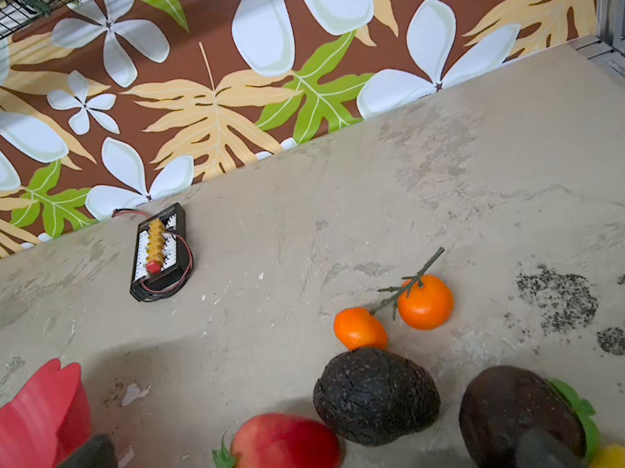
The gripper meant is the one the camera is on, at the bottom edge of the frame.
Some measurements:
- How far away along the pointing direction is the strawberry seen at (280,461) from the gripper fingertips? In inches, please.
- About 4.1 inches along the axis.
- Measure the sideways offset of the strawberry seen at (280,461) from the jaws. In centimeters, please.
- About 1.9 centimeters left, I think.
